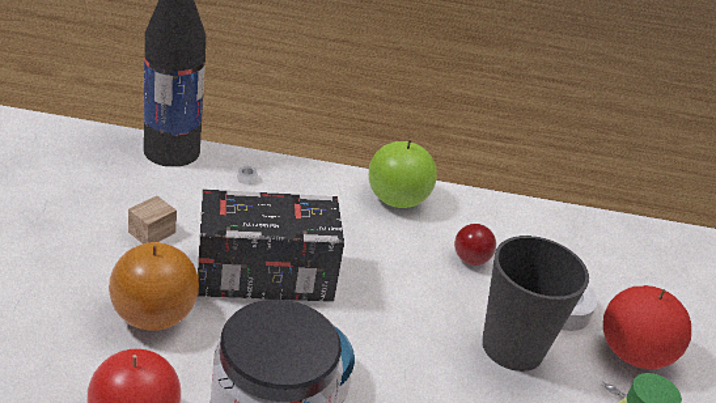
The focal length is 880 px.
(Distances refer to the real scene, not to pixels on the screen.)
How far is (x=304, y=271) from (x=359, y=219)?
14.2cm

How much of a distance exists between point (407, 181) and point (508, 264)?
157mm

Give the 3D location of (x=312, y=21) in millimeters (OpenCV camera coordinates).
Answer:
(-139, -548, 2655)

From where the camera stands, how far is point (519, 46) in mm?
2718

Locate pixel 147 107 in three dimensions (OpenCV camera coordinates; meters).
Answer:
(-0.213, -0.095, 0.876)

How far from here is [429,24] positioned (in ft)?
9.05

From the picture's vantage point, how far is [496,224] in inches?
35.89

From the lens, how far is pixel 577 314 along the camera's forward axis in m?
0.79

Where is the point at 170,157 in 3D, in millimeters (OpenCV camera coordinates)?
(-194, -45, 899)

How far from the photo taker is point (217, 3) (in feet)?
8.74

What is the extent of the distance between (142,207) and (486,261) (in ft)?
1.07

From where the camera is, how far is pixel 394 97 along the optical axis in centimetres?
235.7

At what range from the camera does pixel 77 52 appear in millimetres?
2303

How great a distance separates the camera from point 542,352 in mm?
741

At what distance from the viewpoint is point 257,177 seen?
2.965 ft
